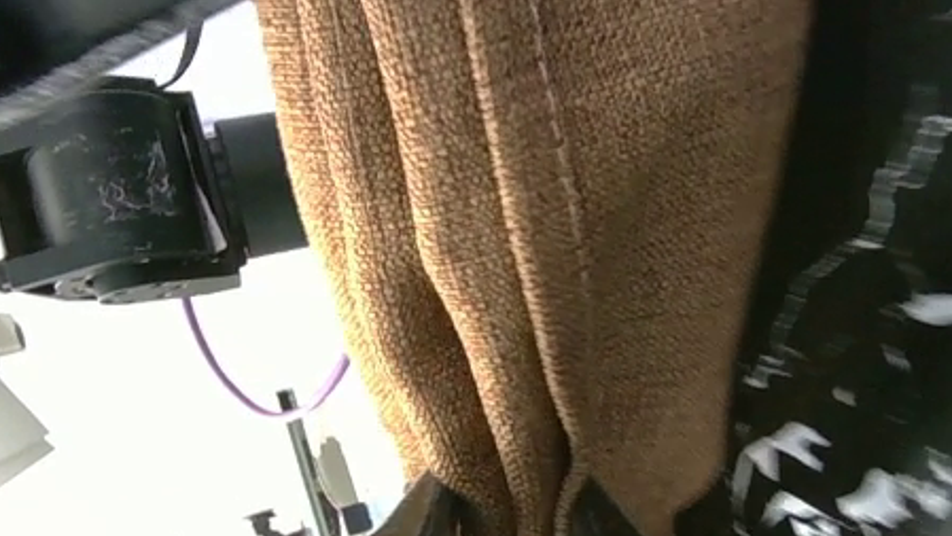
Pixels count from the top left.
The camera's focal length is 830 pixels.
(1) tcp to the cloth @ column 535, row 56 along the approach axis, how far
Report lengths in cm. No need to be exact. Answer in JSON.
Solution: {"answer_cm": 2}
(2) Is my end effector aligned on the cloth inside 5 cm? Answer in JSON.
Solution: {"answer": false}
